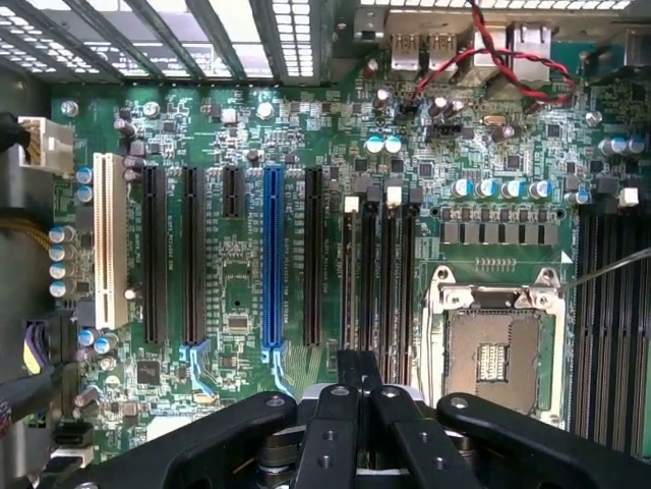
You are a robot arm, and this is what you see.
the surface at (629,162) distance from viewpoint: 20.9cm
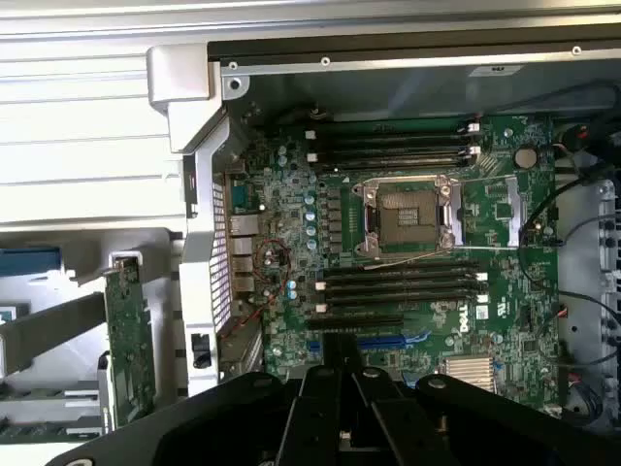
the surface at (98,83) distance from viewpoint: 37.3cm
